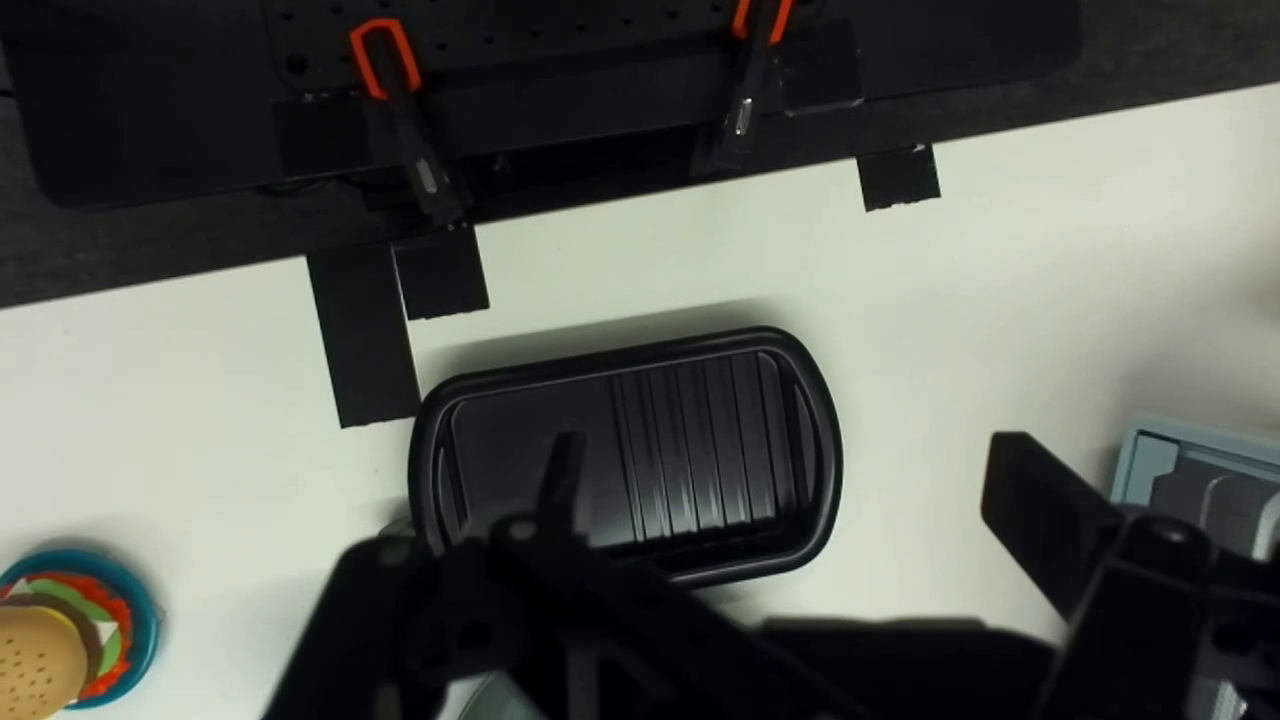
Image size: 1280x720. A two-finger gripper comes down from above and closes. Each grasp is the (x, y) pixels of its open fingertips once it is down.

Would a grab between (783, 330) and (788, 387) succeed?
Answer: No

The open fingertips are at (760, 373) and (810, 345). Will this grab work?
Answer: Yes

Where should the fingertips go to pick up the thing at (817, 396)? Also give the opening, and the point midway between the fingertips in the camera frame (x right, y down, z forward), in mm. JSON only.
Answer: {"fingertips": [[606, 331], [615, 388]], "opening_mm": 36, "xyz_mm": [-21, -2, 461]}

